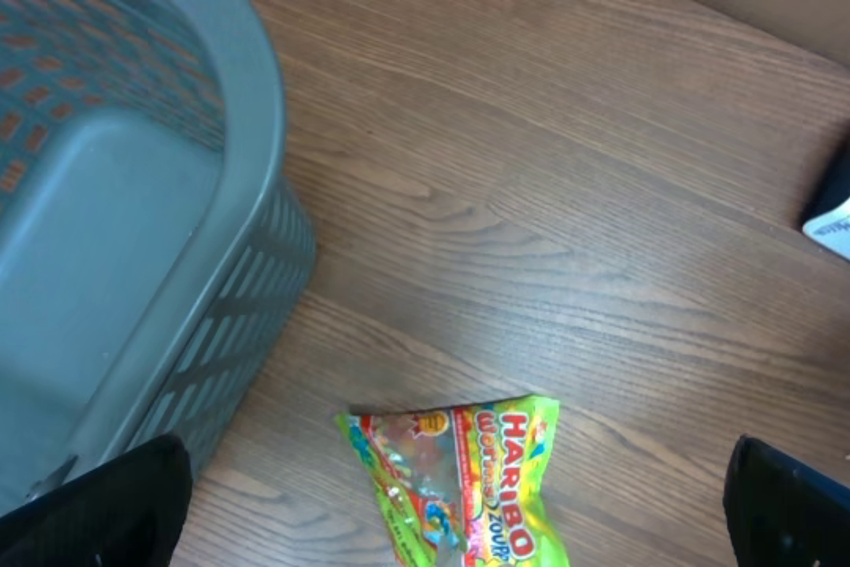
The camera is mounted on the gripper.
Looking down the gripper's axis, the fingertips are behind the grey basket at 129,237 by 33.5 centimeters.
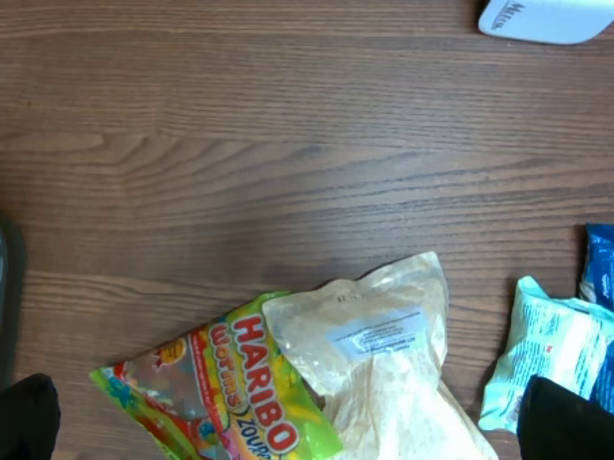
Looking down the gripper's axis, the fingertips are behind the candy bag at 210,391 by 17.8 centimeters.
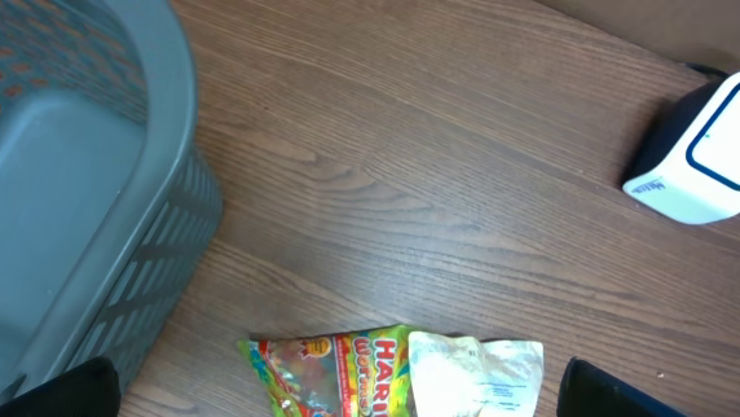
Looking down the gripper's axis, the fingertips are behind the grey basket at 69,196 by 33.4 centimeters.
